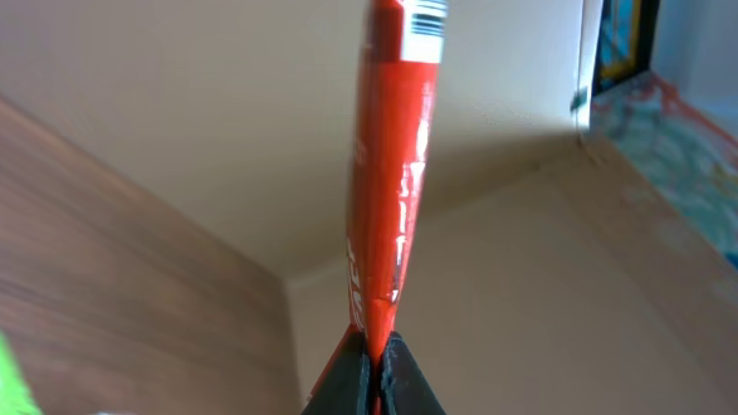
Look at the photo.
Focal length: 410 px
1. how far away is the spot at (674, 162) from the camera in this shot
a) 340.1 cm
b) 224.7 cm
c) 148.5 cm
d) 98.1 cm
b
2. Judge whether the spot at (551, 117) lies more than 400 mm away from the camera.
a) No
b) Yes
b
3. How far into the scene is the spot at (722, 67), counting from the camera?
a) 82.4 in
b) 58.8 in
a
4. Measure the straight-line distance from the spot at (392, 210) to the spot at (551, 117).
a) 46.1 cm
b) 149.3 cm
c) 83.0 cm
c
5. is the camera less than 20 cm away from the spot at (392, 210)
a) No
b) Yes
b
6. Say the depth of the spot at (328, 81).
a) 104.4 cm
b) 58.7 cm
b
